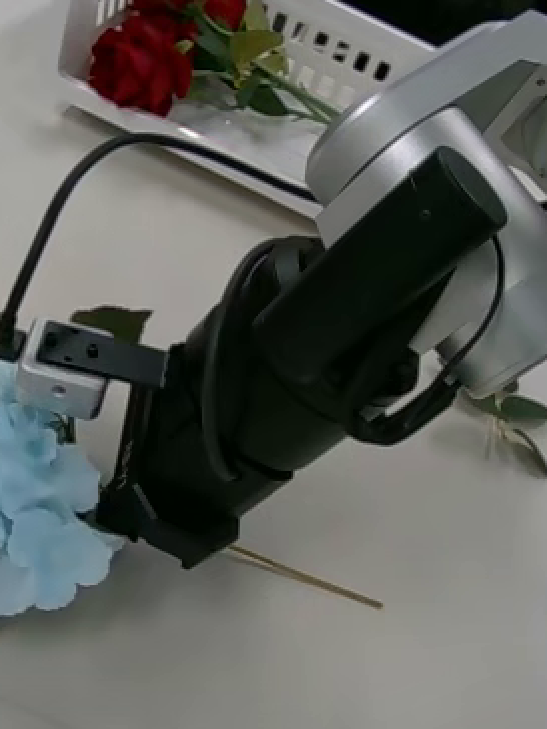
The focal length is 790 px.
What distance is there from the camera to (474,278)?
289 millimetres

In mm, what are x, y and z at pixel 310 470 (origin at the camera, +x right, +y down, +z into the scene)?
(25, 73, 539)

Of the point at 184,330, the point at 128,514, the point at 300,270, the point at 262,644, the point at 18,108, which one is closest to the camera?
the point at 300,270

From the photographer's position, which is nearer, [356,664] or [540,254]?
[540,254]

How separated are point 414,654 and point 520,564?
0.12m

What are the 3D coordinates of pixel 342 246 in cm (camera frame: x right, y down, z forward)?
(2.4, -4.1, 28.0)

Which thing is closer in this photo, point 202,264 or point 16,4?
point 202,264

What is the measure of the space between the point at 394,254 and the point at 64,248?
400 millimetres

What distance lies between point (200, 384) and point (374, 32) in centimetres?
66.1

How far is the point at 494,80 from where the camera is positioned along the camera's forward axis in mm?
322

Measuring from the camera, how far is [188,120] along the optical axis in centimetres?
78.8

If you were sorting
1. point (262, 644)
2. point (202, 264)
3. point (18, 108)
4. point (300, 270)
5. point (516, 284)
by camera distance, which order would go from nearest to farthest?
point (516, 284), point (300, 270), point (262, 644), point (202, 264), point (18, 108)

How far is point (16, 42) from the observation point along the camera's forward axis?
0.81 meters

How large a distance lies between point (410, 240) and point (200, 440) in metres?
0.13

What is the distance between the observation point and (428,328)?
29.9 centimetres

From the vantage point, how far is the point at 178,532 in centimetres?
37.5

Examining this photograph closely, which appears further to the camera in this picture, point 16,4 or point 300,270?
point 16,4

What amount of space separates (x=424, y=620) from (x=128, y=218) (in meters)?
0.40

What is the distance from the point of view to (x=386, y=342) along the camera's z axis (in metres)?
0.29

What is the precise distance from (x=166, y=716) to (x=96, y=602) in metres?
0.07

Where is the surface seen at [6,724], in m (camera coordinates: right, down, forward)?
(-0.127, 0.172, 0.357)

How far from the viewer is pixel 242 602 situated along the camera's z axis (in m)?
0.45

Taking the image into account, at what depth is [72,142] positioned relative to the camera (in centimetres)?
71.4
